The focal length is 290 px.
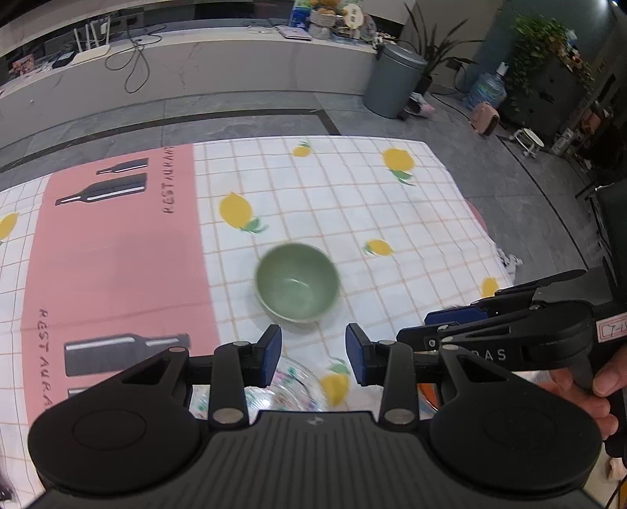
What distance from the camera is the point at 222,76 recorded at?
117.4 cm

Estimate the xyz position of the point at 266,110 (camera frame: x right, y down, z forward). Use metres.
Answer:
(-0.226, -0.719, 1.249)

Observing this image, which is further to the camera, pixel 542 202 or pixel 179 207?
pixel 542 202

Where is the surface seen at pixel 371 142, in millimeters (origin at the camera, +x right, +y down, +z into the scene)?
(123, -258, 588)

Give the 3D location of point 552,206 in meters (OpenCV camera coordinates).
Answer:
(1.763, -0.407, 1.602)

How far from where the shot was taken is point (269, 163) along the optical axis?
1.572 feet

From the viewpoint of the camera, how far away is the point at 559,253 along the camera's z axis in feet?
4.346

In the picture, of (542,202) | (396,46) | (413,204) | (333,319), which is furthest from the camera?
(542,202)

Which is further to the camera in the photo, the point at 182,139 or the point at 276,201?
the point at 182,139

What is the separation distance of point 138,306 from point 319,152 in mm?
408

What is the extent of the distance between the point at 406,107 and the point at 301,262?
1.621 m

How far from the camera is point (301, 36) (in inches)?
46.20

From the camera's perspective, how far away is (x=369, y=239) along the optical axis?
0.448m

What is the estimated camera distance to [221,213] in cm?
40.6

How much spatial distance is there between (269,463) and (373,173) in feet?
1.778

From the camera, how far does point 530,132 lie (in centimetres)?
183.9

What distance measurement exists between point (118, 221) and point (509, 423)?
0.462m

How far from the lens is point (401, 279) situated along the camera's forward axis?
42.3 cm

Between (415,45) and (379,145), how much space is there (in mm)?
1529

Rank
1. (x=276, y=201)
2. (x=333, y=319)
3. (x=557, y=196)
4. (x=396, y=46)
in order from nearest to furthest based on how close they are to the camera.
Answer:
(x=333, y=319) < (x=276, y=201) < (x=396, y=46) < (x=557, y=196)

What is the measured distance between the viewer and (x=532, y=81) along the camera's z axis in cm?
160.0

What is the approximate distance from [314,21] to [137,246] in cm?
151.1

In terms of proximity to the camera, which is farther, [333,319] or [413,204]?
[413,204]
